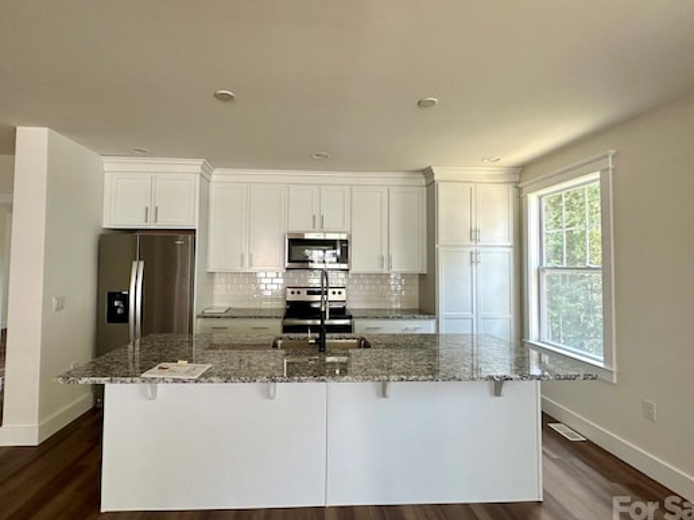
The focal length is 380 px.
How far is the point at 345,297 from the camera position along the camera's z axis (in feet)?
14.4

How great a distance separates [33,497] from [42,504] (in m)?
0.13

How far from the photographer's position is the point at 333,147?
3333 mm

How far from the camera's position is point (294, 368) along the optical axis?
1939 millimetres

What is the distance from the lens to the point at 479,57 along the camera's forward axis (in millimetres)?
1915

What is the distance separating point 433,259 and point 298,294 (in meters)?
1.54

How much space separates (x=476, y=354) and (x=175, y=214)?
3.02 m

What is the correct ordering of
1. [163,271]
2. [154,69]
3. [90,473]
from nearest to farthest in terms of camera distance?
[154,69]
[90,473]
[163,271]

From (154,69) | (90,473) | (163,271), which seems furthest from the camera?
(163,271)

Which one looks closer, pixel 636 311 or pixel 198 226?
pixel 636 311

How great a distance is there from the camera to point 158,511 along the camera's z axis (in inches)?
79.4

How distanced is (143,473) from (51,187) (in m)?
2.28

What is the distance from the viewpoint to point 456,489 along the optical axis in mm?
2228

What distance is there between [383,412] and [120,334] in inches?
106

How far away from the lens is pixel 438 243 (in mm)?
4081

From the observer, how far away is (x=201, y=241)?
3832 mm

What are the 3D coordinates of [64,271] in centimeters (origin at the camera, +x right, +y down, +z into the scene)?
(-238, 9, 303)

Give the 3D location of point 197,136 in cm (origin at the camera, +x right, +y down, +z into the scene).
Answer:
(-123, -101, 302)

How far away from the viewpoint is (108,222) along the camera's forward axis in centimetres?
366

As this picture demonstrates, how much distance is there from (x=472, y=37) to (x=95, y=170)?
345 cm

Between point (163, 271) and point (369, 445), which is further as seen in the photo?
point (163, 271)

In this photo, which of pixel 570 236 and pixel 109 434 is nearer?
pixel 109 434

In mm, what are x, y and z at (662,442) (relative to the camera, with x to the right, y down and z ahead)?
(1987, 1155, 2596)
